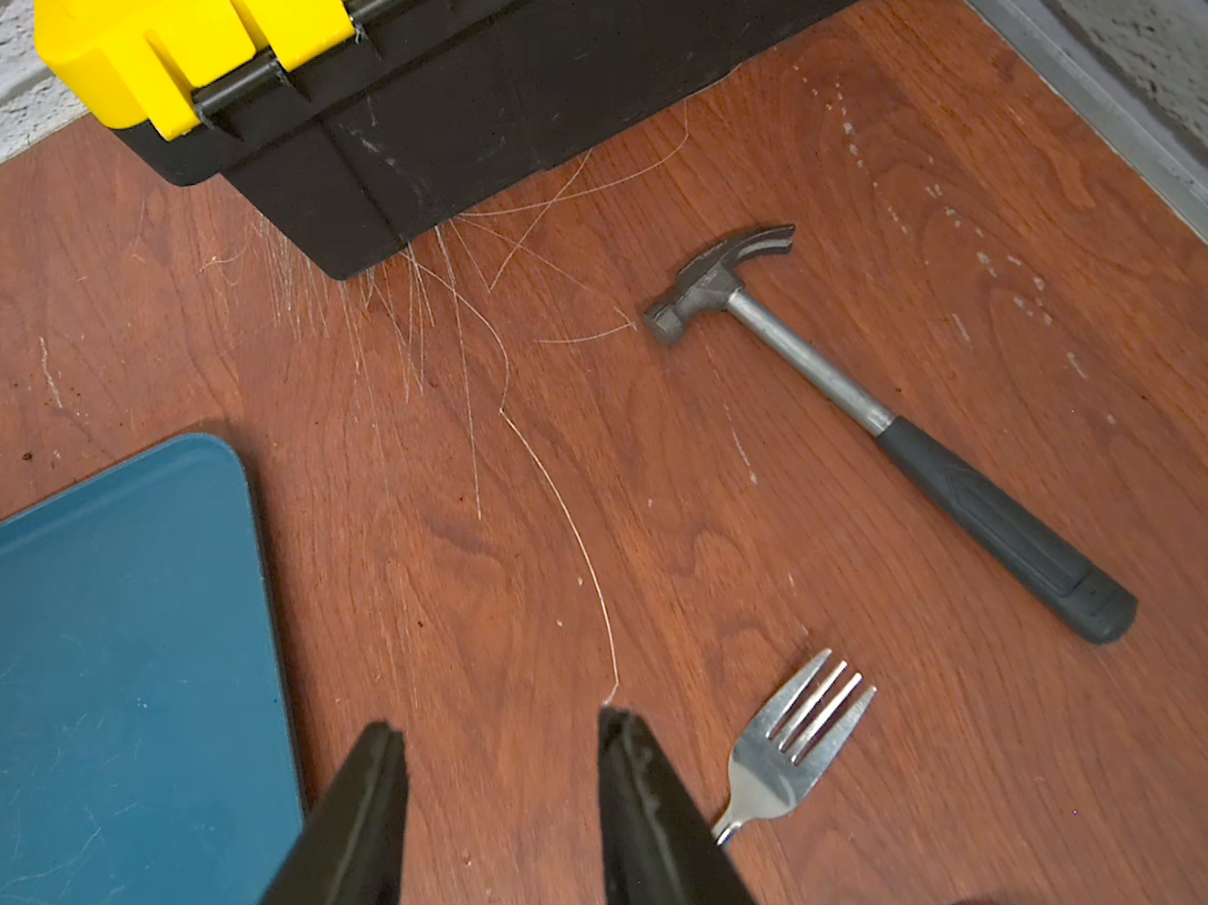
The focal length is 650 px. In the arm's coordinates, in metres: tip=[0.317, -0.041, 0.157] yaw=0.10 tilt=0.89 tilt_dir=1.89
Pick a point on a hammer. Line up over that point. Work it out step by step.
Hammer: at (886, 421)
Spot straight below the gripper: (620, 712)
Gap right in the image ≈ 0.098 m
Gap up in the image ≈ 0.089 m
Image right, in the arm's axes = (cos(yaw), sin(yaw)) = (cos(0.10), sin(0.10)) = (0.995, 0.100)
Image up, in the arm's axes = (-sin(yaw), cos(yaw)) = (-0.100, 0.995)
Move = gap right × image right + gap up × image up = 0.098 × (0.995, 0.100) + 0.089 × (-0.100, 0.995) = (0.089, 0.098) m
Goal = tip + move = (0.317, -0.041) + (0.089, 0.098) = (0.406, 0.057) m
Length of the move = √(0.089² + 0.098²) = 0.132 m
Lined up to begin with (within 0.02 m)? 0.132 ≥ 0.02, so no
